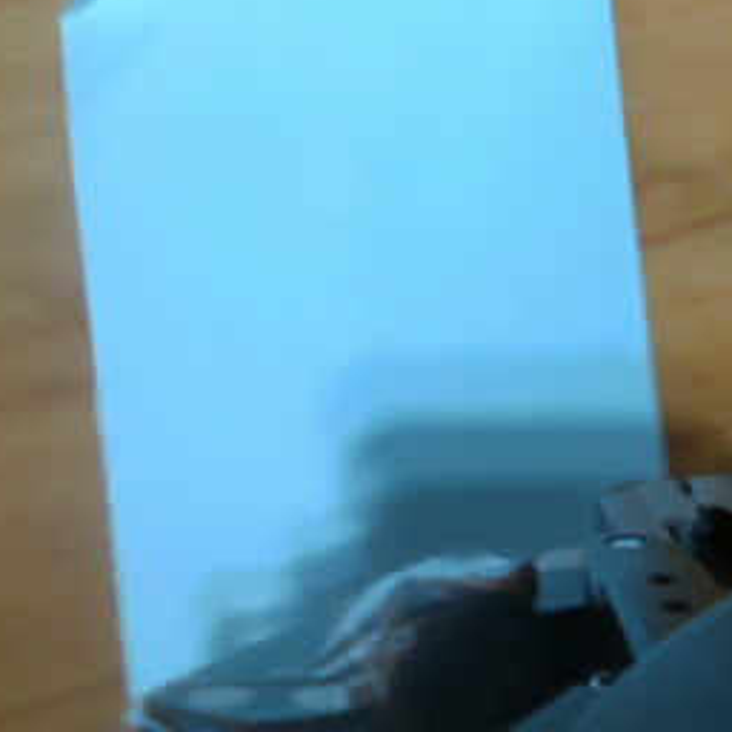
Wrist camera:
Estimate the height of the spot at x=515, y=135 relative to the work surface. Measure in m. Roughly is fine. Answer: 0.00
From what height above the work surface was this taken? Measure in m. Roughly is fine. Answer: 0.36
